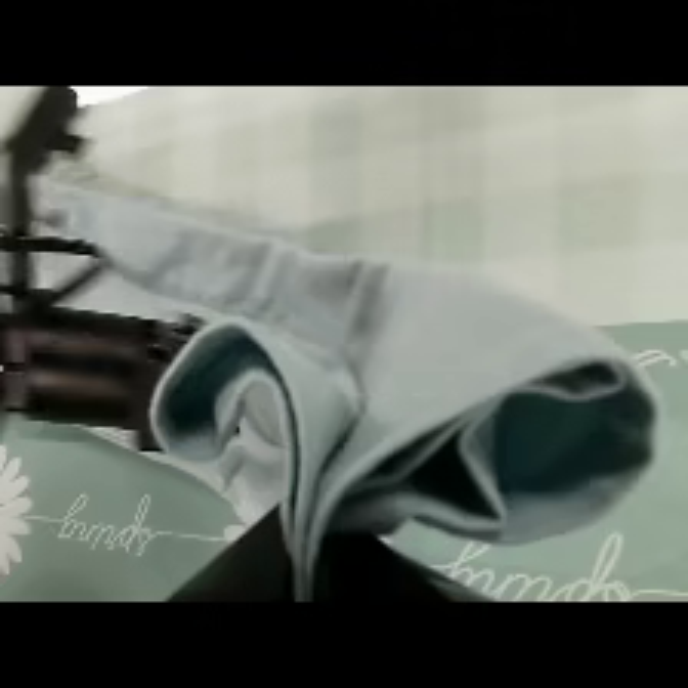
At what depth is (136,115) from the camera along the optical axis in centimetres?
54.5

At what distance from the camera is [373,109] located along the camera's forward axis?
0.442 meters

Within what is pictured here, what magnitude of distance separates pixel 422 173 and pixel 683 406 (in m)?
0.195

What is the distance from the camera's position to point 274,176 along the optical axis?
47.5cm

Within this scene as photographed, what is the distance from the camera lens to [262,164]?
480 millimetres

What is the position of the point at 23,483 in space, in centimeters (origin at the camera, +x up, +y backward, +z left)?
(-7.9, -54.6, 21.4)

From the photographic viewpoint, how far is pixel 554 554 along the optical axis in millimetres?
367

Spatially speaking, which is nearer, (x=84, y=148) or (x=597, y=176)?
(x=597, y=176)

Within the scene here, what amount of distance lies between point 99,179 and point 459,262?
307mm

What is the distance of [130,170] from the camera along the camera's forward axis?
539 millimetres

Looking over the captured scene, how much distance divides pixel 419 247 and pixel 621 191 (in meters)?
0.112

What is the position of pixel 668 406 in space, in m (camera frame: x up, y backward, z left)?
(-0.012, -0.348, -0.182)

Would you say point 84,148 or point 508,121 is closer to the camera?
point 508,121

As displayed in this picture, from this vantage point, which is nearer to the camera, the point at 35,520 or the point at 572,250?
the point at 572,250

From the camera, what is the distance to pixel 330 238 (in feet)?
1.483

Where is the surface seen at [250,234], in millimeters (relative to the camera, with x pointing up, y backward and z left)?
(101, -481, 33)

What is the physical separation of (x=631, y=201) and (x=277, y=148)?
225 mm

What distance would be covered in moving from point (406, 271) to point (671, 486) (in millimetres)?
182

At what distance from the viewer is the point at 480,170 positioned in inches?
16.02

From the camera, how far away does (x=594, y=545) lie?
358mm

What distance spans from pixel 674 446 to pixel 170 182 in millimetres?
371
